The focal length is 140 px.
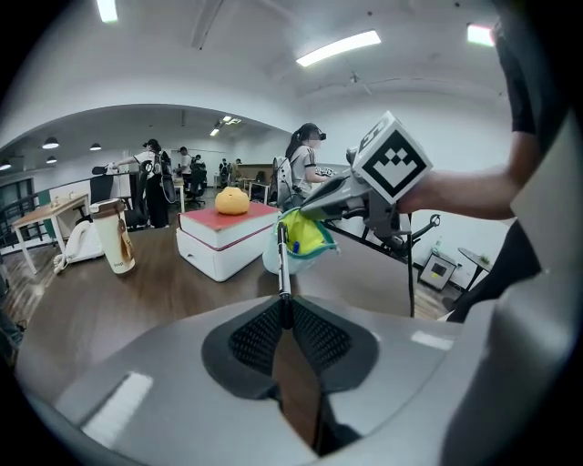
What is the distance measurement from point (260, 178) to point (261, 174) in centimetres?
18.6

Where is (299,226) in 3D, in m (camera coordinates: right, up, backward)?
(0.019, 0.008, -0.244)

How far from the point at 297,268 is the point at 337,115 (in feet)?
12.146

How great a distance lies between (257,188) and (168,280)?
4.901 m

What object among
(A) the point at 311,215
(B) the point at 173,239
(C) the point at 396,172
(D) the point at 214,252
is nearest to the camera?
(C) the point at 396,172

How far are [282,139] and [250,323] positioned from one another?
4672 mm

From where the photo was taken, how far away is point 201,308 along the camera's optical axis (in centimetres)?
22.1

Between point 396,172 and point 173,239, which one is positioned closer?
point 396,172

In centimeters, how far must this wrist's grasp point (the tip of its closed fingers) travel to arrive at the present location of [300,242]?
13.4

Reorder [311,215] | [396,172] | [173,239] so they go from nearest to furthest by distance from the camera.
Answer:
[396,172] < [311,215] < [173,239]

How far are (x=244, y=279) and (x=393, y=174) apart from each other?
1.143ft

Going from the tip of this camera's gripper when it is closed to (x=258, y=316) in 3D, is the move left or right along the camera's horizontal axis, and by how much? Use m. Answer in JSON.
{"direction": "left", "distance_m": 0.028}

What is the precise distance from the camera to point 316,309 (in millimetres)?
84

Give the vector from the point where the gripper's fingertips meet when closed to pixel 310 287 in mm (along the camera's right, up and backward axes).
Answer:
(47, -91, -223)

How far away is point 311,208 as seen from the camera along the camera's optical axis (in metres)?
0.216

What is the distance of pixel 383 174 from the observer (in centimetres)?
10.7

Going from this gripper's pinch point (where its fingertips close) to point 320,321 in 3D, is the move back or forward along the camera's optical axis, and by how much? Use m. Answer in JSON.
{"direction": "back", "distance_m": 0.035}

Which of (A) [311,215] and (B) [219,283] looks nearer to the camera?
(A) [311,215]

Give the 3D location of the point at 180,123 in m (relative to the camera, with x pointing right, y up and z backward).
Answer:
(-4.128, 4.126, -3.602)

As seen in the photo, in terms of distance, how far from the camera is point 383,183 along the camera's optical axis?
112 millimetres

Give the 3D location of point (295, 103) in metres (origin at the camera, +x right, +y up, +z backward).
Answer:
(0.173, 3.193, -2.693)

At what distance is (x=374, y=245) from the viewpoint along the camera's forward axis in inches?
99.33

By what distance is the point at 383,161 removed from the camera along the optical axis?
0.328ft

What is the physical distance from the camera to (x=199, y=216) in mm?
304

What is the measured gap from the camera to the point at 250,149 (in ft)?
16.238

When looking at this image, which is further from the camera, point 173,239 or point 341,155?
point 341,155

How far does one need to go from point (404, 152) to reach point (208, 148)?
6781 millimetres
